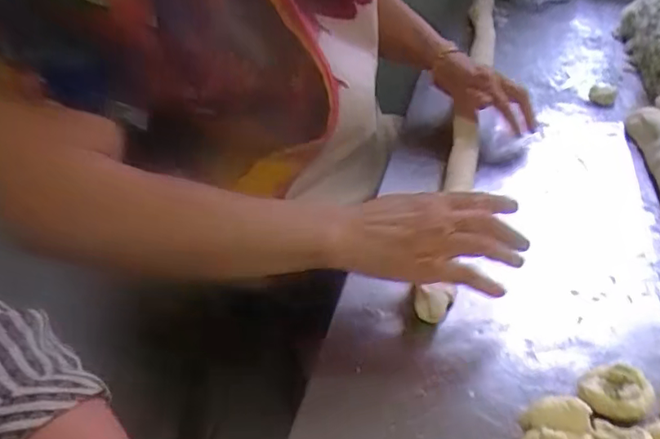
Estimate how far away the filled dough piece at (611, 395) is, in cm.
41.0
